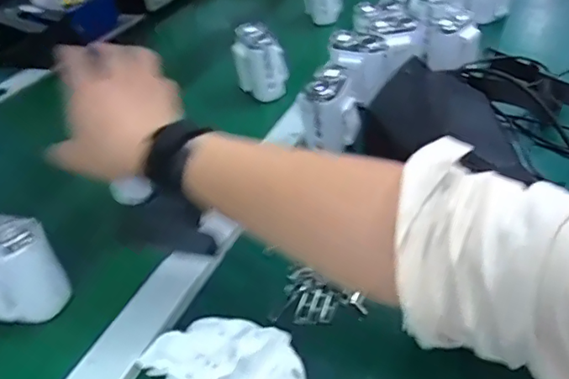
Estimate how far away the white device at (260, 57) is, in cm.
70.0
